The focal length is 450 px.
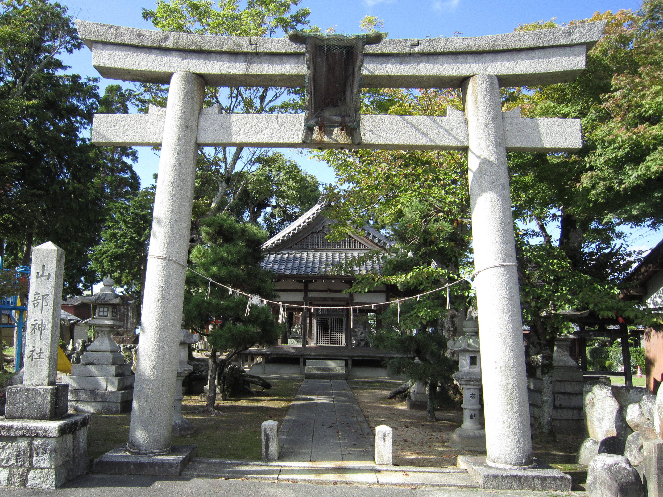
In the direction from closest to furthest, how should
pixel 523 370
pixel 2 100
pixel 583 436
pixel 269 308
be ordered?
pixel 523 370 < pixel 583 436 < pixel 269 308 < pixel 2 100

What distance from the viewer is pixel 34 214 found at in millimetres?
15229

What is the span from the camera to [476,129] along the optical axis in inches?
235

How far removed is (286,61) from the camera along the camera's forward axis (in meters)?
6.04

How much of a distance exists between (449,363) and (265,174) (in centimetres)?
1686

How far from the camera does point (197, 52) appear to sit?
607 centimetres

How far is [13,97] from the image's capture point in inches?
575

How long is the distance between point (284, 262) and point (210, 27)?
9.13m

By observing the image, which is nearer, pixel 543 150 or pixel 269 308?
pixel 543 150

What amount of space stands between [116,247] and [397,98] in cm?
1433

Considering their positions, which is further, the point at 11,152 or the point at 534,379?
the point at 11,152

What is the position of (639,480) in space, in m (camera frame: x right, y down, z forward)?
(3.16, 2.38, 4.66)

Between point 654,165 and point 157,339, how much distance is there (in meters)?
8.52

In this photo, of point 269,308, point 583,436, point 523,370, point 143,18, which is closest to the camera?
point 523,370

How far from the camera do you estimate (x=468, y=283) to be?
8168 millimetres

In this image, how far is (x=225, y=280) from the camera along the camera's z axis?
35.4 feet

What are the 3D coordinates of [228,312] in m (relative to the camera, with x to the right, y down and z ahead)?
(-2.35, 1.46, 10.35)

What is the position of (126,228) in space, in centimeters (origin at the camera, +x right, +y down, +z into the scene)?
(-908, -90, 2007)

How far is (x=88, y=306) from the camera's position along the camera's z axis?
32544 mm

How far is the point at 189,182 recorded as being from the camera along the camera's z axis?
5.88m

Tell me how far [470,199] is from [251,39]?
3616mm

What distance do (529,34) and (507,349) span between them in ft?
13.4

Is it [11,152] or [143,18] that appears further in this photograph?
[143,18]
